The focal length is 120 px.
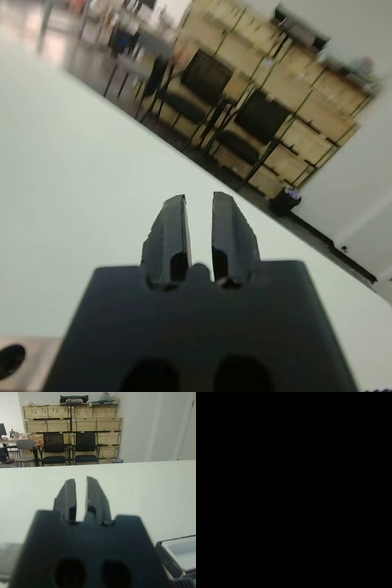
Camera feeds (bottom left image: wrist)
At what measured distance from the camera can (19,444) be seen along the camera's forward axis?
2023 millimetres

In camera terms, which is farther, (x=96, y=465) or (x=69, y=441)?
(x=69, y=441)

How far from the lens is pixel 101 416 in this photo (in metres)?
2.516

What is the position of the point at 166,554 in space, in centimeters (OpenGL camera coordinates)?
(8.9, -8.4, -17.0)

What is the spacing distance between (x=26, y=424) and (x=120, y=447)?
78.74 inches

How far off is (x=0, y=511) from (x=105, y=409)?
2822mm

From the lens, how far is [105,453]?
2603 millimetres

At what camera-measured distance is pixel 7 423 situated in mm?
2762

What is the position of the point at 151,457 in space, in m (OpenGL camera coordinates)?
(1.122, 0.679, -2.748)

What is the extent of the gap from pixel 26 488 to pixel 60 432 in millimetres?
2453

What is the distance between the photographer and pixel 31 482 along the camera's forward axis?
41.5 centimetres

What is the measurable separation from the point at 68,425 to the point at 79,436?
0.443 metres

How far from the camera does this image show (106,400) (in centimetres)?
243.9

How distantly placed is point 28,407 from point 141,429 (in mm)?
2262

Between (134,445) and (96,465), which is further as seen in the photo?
(134,445)

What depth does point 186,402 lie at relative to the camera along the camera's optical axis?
234.7 cm

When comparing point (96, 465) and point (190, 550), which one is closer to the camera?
point (190, 550)

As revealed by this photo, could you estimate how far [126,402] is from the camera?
2.321 metres

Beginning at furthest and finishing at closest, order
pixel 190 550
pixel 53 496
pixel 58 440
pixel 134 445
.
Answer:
pixel 134 445
pixel 58 440
pixel 53 496
pixel 190 550

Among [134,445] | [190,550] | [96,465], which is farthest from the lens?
[134,445]

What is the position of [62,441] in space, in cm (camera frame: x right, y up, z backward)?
(-69.1, 95.2, -227.5)

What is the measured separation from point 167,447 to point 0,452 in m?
3.947

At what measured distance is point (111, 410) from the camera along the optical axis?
251.8 cm
